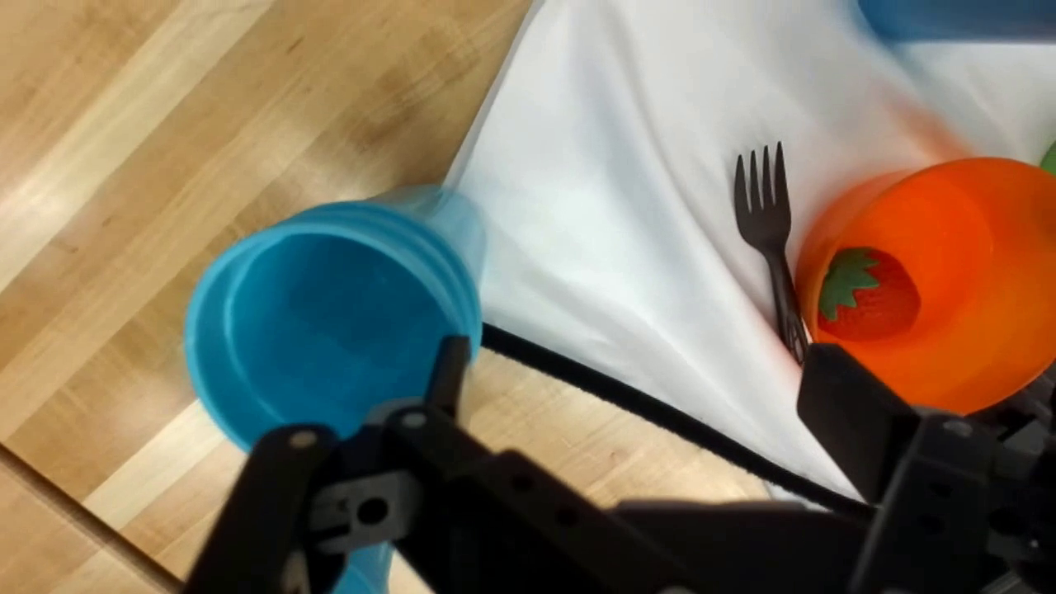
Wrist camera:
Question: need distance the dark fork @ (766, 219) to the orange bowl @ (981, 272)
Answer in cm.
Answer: roughly 11.2 cm

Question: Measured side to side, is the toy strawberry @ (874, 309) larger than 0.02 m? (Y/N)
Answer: Y

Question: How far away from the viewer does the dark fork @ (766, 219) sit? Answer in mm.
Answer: It's about 295 mm away.

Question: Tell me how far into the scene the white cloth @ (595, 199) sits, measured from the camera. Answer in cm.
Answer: It's about 29.0 cm away.

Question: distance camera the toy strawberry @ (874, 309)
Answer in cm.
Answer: Looks like 27.1 cm.

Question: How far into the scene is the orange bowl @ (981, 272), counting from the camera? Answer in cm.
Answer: Somewhere near 30.1 cm.

